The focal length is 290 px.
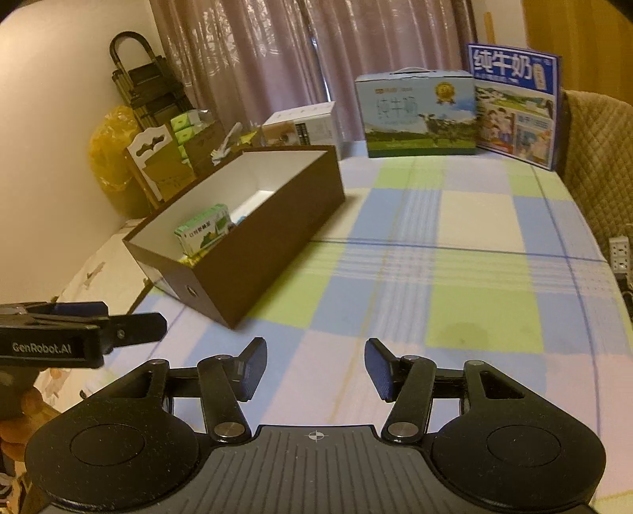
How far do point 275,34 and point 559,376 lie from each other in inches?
70.37

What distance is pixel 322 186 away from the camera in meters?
0.48

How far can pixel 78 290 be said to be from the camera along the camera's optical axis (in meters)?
1.12

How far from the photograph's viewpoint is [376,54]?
117.4cm

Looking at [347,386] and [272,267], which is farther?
[272,267]

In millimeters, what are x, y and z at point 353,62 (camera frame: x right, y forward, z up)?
(191, 1233, 1087)

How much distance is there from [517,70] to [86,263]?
6.471ft

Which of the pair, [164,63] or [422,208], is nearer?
[422,208]

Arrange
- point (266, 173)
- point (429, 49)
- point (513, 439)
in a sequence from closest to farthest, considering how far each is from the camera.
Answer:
point (513, 439) → point (266, 173) → point (429, 49)

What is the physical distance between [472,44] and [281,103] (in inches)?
51.97

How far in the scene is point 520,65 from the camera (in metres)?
0.38

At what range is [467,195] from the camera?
0.48m

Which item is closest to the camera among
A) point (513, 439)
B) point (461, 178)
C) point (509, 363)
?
point (513, 439)

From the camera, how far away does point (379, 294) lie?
37.0 centimetres

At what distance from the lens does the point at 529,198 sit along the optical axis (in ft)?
1.43

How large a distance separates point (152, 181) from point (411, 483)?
5.043ft

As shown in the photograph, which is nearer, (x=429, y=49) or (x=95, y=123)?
(x=429, y=49)

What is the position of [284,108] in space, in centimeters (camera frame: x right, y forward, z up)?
(-18.7, 155.2, 97.2)

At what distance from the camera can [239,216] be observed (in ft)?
1.97

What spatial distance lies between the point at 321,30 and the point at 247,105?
66.8 centimetres

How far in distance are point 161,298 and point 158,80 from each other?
71.09 inches

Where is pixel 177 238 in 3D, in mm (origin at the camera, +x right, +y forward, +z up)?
(-265, 518, 66)

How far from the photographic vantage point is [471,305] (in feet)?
1.05
